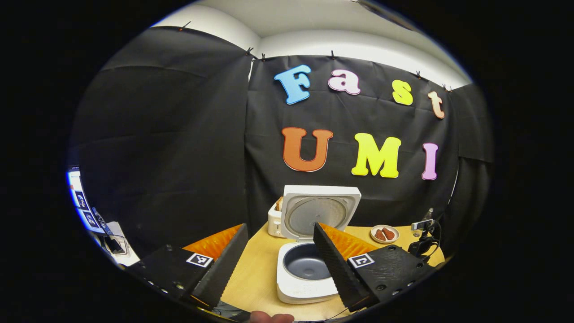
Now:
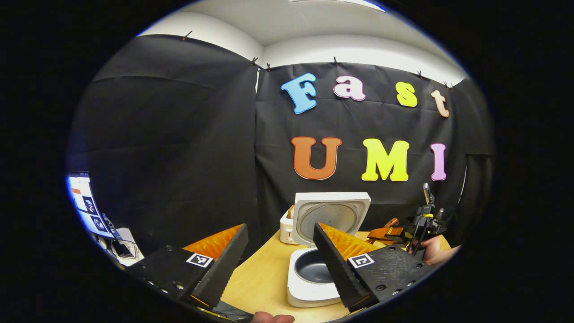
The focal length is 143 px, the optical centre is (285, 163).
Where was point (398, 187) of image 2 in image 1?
[388, 184]
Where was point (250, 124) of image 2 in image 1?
[241, 113]
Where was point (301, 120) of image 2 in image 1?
[293, 111]
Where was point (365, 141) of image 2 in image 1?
[356, 136]
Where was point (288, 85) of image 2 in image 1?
[282, 75]
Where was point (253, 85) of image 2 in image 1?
[246, 74]
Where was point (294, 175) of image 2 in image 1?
[283, 166]
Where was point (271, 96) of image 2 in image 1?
[264, 85]
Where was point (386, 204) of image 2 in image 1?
[375, 200]
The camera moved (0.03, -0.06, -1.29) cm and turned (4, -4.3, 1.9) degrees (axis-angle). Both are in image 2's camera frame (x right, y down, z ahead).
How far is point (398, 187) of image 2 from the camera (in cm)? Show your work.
Match in image 1: (388, 184)
Lens distortion: too large to triangulate
Depth ≈ 70.4 cm
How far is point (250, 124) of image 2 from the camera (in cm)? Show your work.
Match in image 1: (241, 113)
Lens distortion: too large to triangulate
Depth ≈ 88.0 cm
